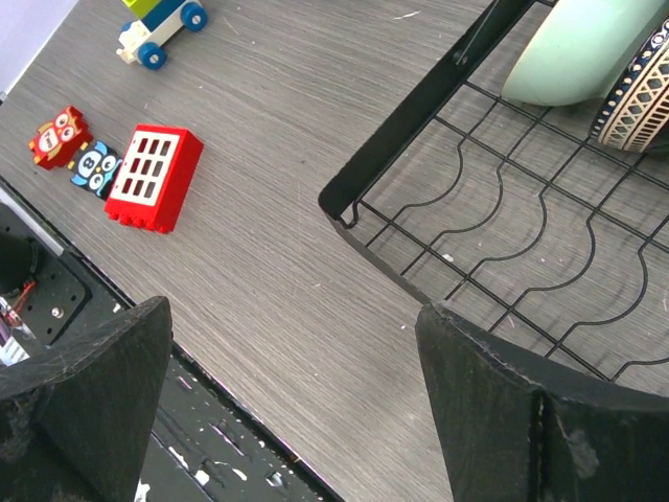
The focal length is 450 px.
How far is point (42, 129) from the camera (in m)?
0.52
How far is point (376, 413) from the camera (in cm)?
33.5
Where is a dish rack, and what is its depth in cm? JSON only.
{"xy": [539, 229], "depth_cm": 31.0}
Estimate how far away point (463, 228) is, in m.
0.35
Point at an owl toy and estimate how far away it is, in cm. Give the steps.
Position in the image: (62, 133)
Edge pixels: (34, 159), (85, 121)
Size in pixels = √((85 − 34)² + (159 − 121)²) = 64 px
Actual size ≈ 7.3 cm
Depth = focal length × actual size ÷ size in pixels = 450 × 7.3 ÷ 64 = 51.3 cm
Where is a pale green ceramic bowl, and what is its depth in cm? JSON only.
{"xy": [592, 33], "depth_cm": 25.6}
